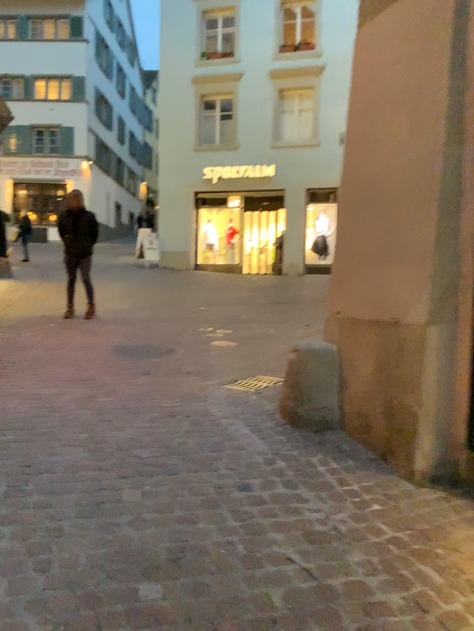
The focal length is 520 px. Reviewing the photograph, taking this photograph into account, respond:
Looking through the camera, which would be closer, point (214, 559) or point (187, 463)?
point (214, 559)

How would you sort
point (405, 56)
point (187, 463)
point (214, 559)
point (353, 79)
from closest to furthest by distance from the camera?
point (214, 559) → point (187, 463) → point (405, 56) → point (353, 79)

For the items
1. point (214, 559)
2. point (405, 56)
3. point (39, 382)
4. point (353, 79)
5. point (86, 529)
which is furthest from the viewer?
point (39, 382)

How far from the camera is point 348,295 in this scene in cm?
323

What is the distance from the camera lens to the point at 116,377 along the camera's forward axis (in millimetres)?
4188

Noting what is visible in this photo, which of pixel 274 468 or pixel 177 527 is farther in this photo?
pixel 274 468

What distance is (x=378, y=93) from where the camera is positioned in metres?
3.11

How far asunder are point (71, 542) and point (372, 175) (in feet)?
8.13

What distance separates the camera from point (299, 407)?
3.27 meters

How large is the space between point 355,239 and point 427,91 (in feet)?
2.94

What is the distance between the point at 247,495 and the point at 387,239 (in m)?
1.59

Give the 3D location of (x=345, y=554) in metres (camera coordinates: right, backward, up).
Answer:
(0.42, -2.02, -0.95)

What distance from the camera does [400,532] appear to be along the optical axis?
2.19 m

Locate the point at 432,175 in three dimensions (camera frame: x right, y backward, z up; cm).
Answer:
(101, -269, 69)

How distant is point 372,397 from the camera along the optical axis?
9.85ft

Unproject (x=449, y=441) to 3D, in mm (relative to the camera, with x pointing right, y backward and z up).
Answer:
(1082, -2654, -674)

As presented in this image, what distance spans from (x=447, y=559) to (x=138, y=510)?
1.25 meters

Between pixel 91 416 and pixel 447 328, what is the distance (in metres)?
2.13

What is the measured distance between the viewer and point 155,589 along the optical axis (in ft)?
5.70

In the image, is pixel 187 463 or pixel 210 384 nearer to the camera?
pixel 187 463

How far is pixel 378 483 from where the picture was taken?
2596 mm

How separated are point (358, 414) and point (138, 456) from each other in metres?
1.31

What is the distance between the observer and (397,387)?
2.83 m
